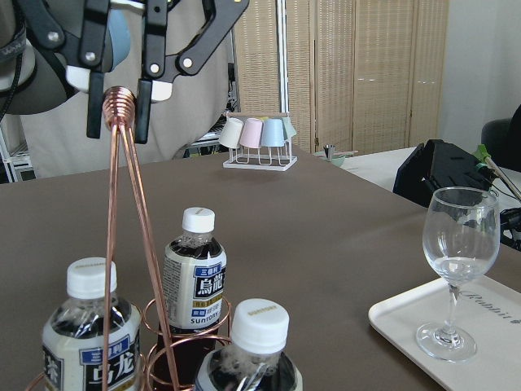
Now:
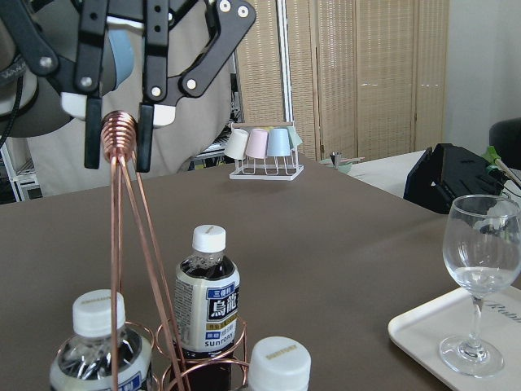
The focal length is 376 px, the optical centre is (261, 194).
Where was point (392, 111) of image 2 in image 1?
[388, 106]
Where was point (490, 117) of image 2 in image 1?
[484, 116]
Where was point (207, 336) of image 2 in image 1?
[194, 313]
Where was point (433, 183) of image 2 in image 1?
[423, 178]
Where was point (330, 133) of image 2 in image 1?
[325, 127]
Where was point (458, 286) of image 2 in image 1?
[438, 275]
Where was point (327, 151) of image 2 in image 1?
[322, 143]
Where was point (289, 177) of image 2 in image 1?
[282, 167]
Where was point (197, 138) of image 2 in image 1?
[192, 126]
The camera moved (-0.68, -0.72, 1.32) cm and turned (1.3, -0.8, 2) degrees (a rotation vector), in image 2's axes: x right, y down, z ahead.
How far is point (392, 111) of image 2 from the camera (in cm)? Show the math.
In image 1: (388, 106)
Lens distortion: small
Without the rotation = (388, 106) rotated by (-1.3, 0.8, -2) degrees = (390, 110)
Shift in x = 390 - 392 = -2 px, too small to triangulate
Estimated depth ~ 231.1 cm
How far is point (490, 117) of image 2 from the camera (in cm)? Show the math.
In image 1: (484, 116)
Lens distortion: small
Without the rotation = (484, 116) rotated by (-1.3, 0.8, -2) degrees = (487, 116)
Shift in x = 487 - 490 = -3 px, too small to triangulate
Estimated depth ~ 272.6 cm
